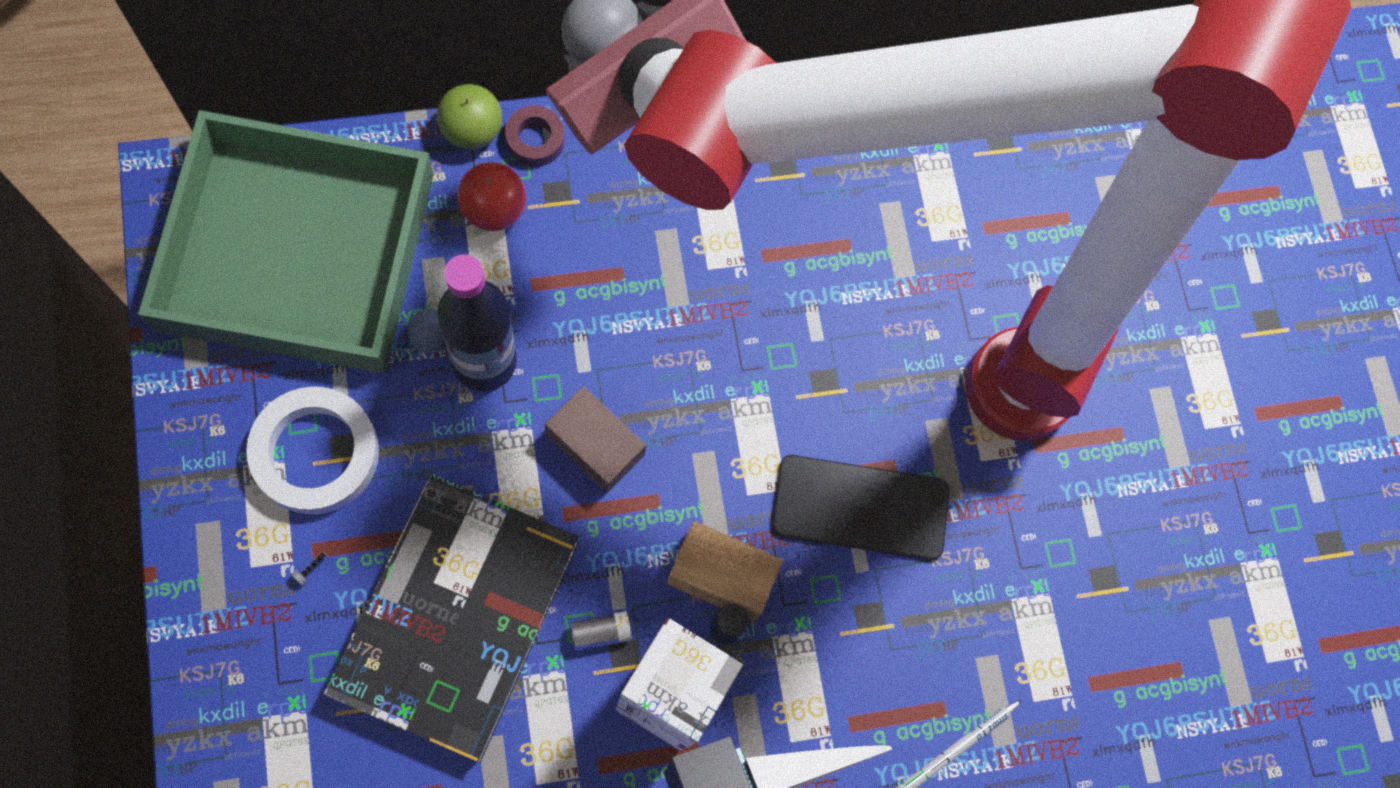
(1) Check if the point at [1081, 116] is closer to camera than the battery at pixel [601, 631].
Solution: Yes.
(2) Check if the point at [587, 42] is closer to camera than the point at [1098, 445].
Solution: Yes.
(3) Tell me the distance from the camera to the book at pixel [454, 617].
Solution: 1.22m.
